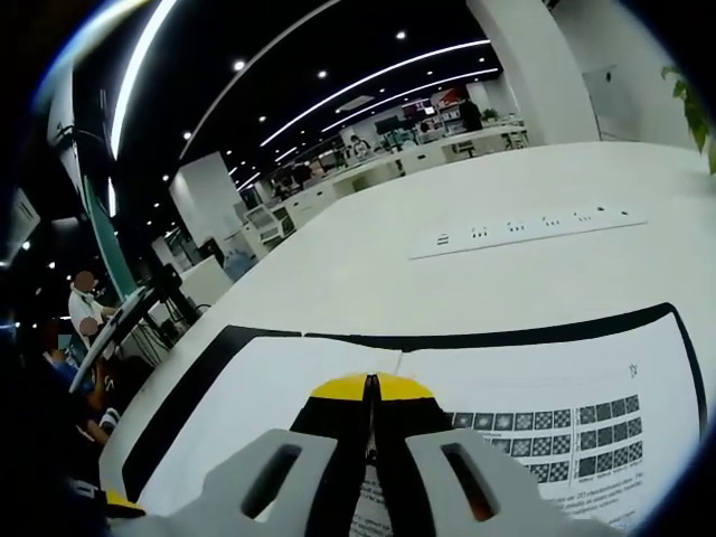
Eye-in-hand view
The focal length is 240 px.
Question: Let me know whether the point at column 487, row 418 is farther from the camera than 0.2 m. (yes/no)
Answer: no

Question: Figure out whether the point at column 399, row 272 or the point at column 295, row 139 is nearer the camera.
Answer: the point at column 399, row 272

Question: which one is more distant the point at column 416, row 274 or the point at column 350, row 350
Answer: the point at column 416, row 274

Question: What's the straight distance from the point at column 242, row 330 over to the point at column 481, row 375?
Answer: roughly 0.281 m

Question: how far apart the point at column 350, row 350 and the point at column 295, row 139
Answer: roughly 6.213 m

